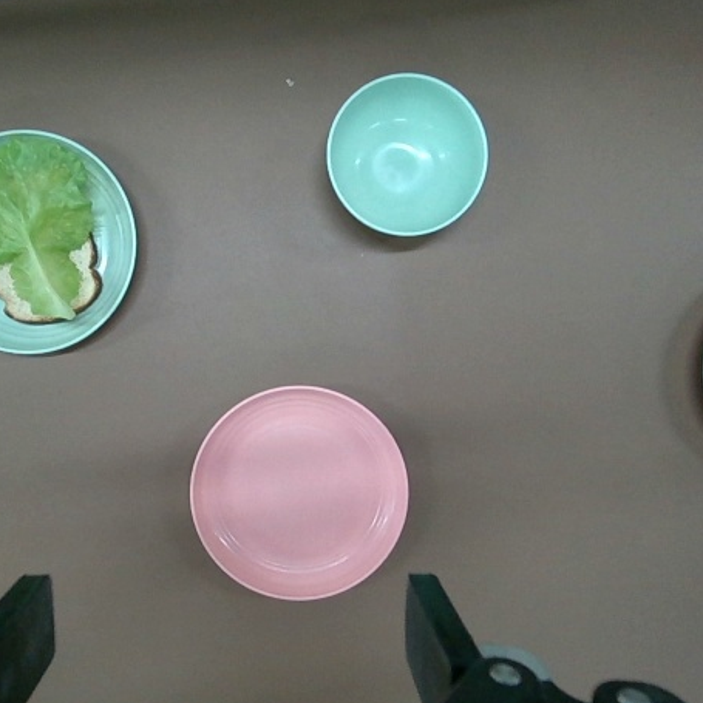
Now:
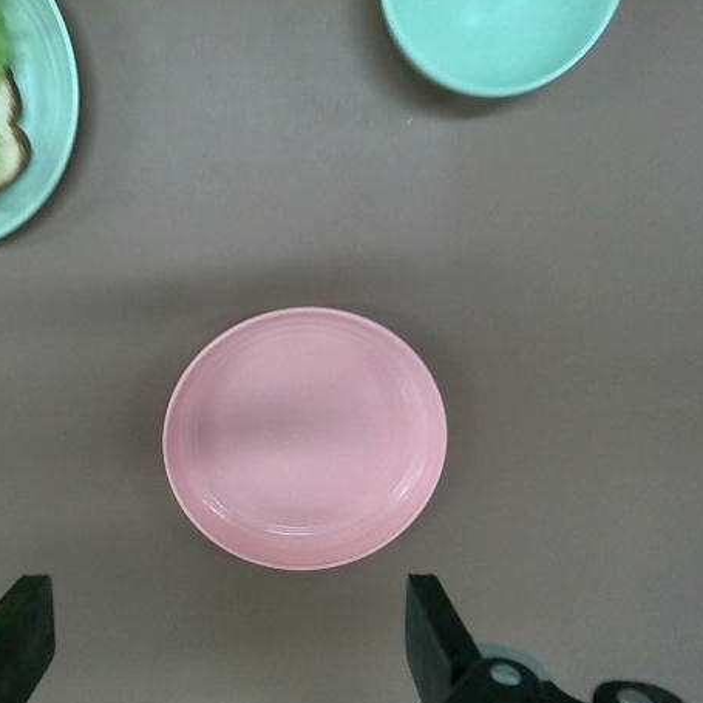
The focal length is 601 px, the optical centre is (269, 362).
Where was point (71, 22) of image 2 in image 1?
[133, 202]
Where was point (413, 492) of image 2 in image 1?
[387, 531]
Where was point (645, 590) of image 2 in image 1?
[598, 623]
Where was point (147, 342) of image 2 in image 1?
[179, 416]
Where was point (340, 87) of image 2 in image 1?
[312, 235]
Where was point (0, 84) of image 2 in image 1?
[85, 242]
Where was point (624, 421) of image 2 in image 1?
[553, 471]
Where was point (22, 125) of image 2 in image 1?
[97, 268]
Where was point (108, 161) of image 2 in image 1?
[154, 289]
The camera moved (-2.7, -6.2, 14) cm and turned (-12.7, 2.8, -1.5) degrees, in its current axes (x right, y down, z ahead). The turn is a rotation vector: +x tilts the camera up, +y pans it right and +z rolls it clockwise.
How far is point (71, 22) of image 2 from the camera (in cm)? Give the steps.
Match in image 1: (133, 202)
Lens distortion: small
Corrected for the turn = (133, 202) rotated by (12.7, -2.8, 1.5) degrees = (94, 40)
Parallax in x = 94 − 71 = 23 px
Pixels from centre = 94 − 269 = -175 px
Depth = (focal length × move right − pixels from centre × move ahead) / parallax = (601 × (-2.7) − (-175) × 14) / 23 = (-1622.7 − (-2450)) / 23 = 827.3 / 23 = 36.0 cm
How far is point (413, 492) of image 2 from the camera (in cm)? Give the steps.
Match in image 1: (387, 531)
Lens distortion: small
Corrected for the turn = (387, 531) rotated by (12.7, -2.8, 1.5) degrees = (350, 395)
Parallax in y = 395 − 492 = -97 px
Pixels from centre = 395 − 362 = 33 px
Depth = (focal length × move down − pixels from centre × move ahead) / parallax = (601 × (-6.2) − 33 × 14) / (-97) = (-3726.2 − 462) / (-97) = -4188.2 / (-97) = 43.2 cm
